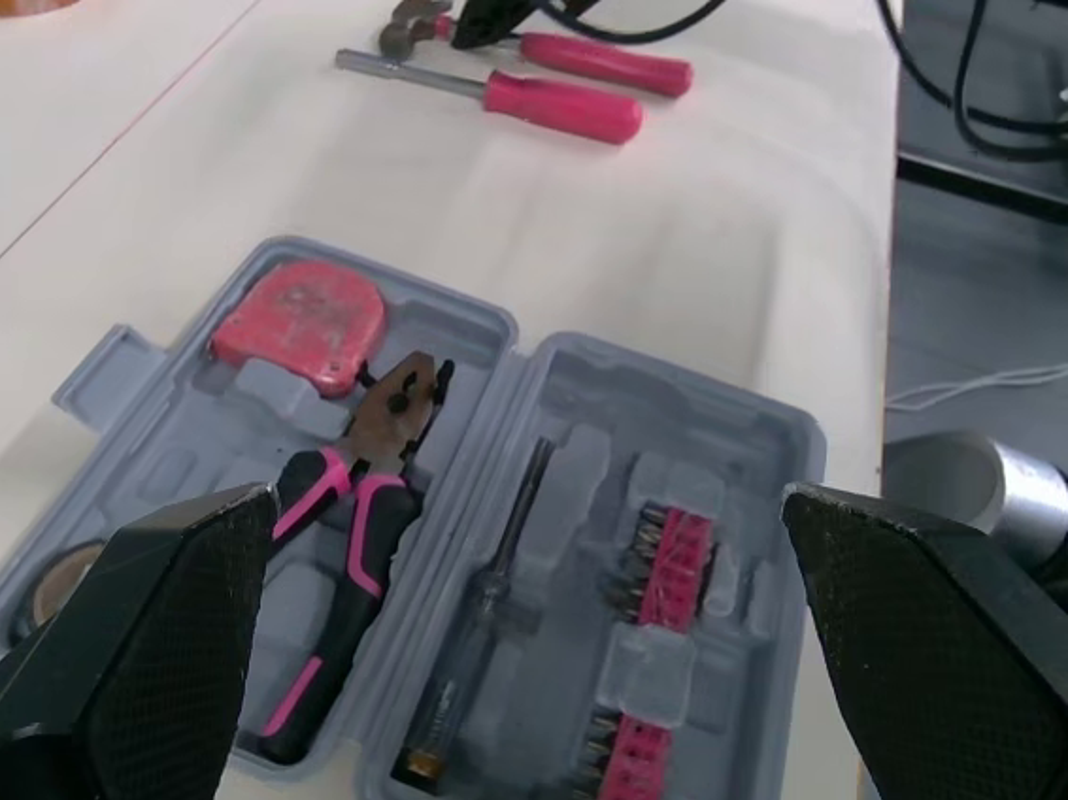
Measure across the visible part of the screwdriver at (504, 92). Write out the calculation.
Actual span ≈ 17.5 cm
Edge pixels: (336, 54), (639, 124)
Apparent span = √((639 − 336)² + (124 − 54)²) = 311 px
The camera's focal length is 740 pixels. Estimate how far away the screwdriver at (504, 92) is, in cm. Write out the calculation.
Depth = focal length × actual span ÷ apparent span = 740 × 17.5 ÷ 311 = 41.6 cm
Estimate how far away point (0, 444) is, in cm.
27.0
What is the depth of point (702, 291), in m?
0.35
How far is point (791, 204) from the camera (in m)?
0.40
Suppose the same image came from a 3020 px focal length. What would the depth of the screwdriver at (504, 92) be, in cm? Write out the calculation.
Depth = focal length × actual span ÷ apparent span = 3020 × 17.5 ÷ 311 = 169.9 cm
